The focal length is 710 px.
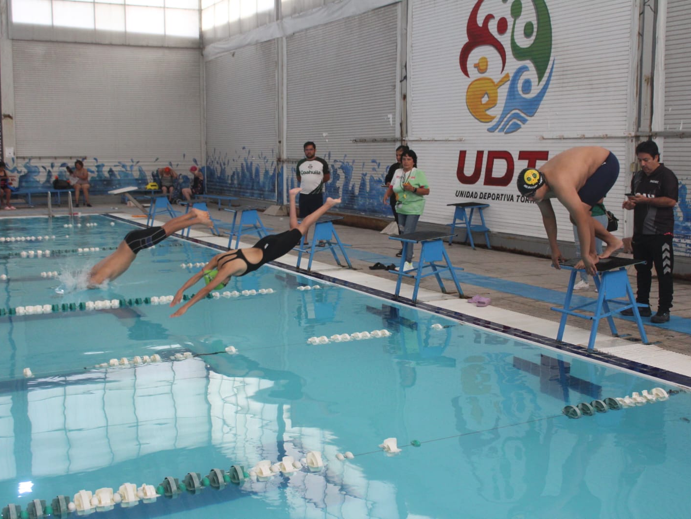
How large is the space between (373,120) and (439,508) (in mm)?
12554

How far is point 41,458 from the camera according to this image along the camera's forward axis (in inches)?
147

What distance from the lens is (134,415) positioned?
4.36 meters

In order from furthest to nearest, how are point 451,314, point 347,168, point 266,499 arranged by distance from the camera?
1. point 347,168
2. point 451,314
3. point 266,499

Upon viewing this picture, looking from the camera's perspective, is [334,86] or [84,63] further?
[84,63]

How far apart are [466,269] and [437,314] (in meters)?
2.79

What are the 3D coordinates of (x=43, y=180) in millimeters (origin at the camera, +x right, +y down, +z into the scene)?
(-9220, -2398, 21745)

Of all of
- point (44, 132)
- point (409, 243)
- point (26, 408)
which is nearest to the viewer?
point (26, 408)

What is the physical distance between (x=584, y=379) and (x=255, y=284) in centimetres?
495

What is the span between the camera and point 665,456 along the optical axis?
3714mm

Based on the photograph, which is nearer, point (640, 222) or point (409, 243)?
point (640, 222)

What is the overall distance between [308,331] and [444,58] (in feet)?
26.4

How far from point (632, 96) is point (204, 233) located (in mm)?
8472

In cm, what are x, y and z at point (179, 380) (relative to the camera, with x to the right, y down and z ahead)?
(-118, 86, 504)

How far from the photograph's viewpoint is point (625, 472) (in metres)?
3.52

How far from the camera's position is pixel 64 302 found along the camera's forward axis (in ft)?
25.6

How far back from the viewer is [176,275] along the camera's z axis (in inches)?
377

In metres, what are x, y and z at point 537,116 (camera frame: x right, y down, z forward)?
(3.00, -2.23, 10.96)

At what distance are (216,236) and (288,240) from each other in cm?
806

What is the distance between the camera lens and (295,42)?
1801 centimetres

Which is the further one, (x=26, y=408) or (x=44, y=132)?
(x=44, y=132)

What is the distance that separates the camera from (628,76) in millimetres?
9436

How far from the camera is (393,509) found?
3188 mm
